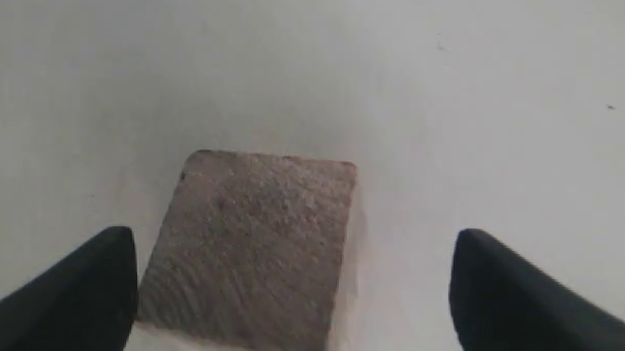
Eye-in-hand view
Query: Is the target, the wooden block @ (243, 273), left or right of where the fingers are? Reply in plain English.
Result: Measured against the claw, the wooden block @ (243, 273) lies left.
